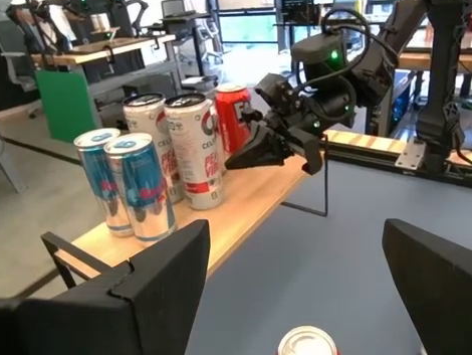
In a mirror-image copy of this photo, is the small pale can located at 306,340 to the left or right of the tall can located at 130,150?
left
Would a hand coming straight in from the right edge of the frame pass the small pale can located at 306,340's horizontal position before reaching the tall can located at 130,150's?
yes
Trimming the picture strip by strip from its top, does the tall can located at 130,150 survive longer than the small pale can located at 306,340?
no
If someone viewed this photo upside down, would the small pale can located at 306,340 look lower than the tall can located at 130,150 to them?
no
